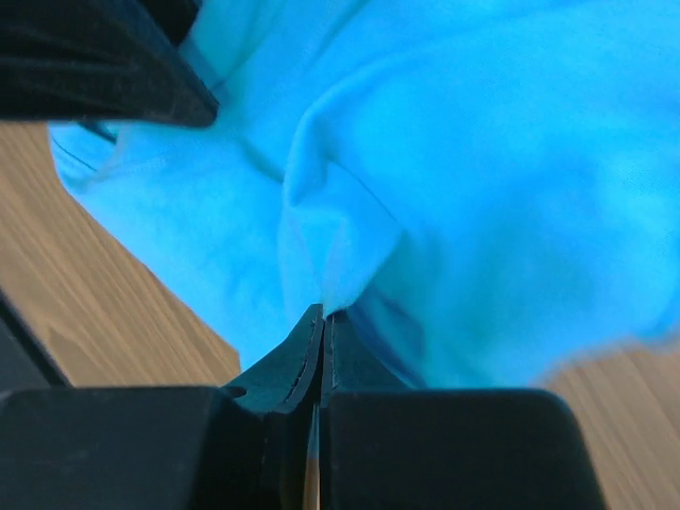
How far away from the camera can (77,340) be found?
262 millimetres

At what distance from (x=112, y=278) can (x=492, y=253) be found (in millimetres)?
204

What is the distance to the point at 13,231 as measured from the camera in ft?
0.812

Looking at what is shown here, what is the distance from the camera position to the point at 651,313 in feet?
0.508

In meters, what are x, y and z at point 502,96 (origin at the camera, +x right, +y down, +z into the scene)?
(0.059, -0.060, 0.153)

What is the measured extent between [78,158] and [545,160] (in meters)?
0.205

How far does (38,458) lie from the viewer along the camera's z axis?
0.101 feet

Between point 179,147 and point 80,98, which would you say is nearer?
point 80,98

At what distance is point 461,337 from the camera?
0.181 m

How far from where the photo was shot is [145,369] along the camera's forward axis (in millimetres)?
254

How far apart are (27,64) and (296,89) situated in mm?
92

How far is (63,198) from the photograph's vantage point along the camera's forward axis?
230 millimetres

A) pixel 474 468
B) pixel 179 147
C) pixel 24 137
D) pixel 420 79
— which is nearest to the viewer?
pixel 474 468

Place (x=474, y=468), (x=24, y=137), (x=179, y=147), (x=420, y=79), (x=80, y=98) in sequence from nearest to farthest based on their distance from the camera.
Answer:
(x=474, y=468) → (x=80, y=98) → (x=420, y=79) → (x=179, y=147) → (x=24, y=137)

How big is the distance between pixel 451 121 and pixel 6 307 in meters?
0.294

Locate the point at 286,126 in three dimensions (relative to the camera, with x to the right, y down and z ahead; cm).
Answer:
(-2.4, -5.6, 18.0)

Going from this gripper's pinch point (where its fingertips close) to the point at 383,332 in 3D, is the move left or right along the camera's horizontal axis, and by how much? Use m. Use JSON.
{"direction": "right", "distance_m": 0.023}

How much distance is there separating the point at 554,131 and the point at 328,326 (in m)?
0.110

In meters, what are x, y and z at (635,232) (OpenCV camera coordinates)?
(0.106, -0.009, 0.149)

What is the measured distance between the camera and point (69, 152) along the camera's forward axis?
7.75 inches

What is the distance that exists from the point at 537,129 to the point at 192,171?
0.457 feet

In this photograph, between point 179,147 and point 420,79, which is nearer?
point 420,79

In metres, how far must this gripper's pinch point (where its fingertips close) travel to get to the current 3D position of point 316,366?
0.058

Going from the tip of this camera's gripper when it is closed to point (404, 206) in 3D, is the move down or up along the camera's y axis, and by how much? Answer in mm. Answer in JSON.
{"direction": "up", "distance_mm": 41}

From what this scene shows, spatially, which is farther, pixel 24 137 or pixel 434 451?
pixel 24 137

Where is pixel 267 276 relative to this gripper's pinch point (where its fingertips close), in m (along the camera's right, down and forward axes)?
(-0.028, -0.011, 0.040)

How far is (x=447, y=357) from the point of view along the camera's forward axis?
184mm
